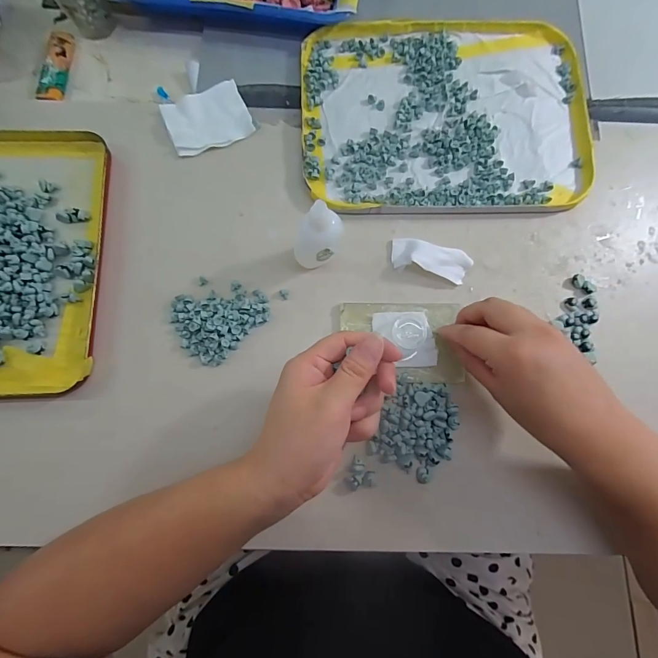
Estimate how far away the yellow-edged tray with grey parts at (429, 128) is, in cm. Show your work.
Opposite edges: (301, 115), (589, 115)
True size ≈ 28.4 cm
Size in the image = 589 − 301 = 288 px
Focal length ≈ 360 px
Depth = focal length × true size / size in the image = 360 × 28.4 / 288 = 35.5 cm
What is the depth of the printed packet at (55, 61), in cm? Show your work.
Opposite edges: (64, 31), (48, 100)
True size ≈ 7.1 cm
Size in the image = √((64 − 48)² + (100 − 31)²) = 71 px
Depth = focal length × true size / size in the image = 360 × 7.1 / 71 = 36.0 cm
